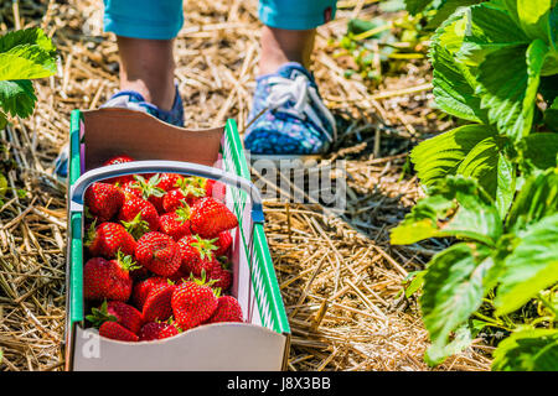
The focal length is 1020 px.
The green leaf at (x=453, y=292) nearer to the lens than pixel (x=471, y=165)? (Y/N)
Y
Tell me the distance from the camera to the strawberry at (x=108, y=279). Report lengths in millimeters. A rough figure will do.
Approximately 908 mm
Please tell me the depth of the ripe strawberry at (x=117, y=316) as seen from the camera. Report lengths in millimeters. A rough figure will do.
Approximately 898 mm
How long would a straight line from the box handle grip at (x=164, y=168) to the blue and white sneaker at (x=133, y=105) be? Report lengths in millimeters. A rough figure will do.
Approximately 276 mm
